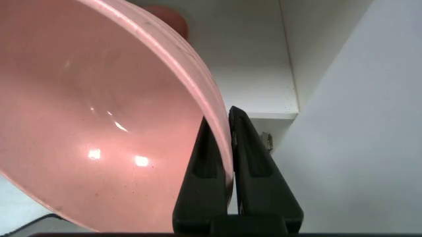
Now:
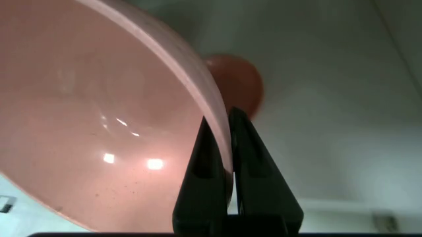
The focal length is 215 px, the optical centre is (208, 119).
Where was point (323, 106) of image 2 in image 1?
[225, 50]
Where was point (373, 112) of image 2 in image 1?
[254, 55]
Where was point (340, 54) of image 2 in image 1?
[242, 18]
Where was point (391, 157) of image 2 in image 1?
[258, 81]
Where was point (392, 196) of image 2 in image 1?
[254, 101]
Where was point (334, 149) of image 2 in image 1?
[228, 76]
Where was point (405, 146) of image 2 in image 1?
[266, 75]
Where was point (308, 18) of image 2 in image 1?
out of view
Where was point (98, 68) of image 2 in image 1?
out of view
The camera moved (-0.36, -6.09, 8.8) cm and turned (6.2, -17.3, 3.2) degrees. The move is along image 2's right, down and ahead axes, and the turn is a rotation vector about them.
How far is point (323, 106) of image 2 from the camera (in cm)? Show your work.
Match in image 1: (225, 50)
Lens distortion: small
Corrected for the turn = (225, 50) rotated by (-6.2, 17.3, -3.2) degrees = (289, 68)
Shift in y = 68 − 106 = -38 px
Pixels from centre = 68 − 119 = -51 px
Depth = (focal length × move down − pixels from centre × move ahead) ÷ shift = (215 × (-6.09) − (-51) × 8.8) ÷ (-38) = (-1309.35 − (-448.8)) ÷ (-38) = -860.55 ÷ (-38) = 22.6 cm
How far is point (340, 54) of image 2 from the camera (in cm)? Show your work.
Match in image 1: (242, 18)
Lens distortion: small
Corrected for the turn = (242, 18) rotated by (-6.2, 17.3, -3.2) degrees = (305, 34)
Shift in x = 305 − 340 = -35 px
Pixels from centre = 305 − 208 = 97 px
Depth = (focal length × move right − pixels from centre × move ahead) ÷ shift = (215 × (-0.36) − 97 × 8.8) ÷ (-35) = (-77.4 − 853.6) ÷ (-35) = -931 ÷ (-35) = 26.6 cm
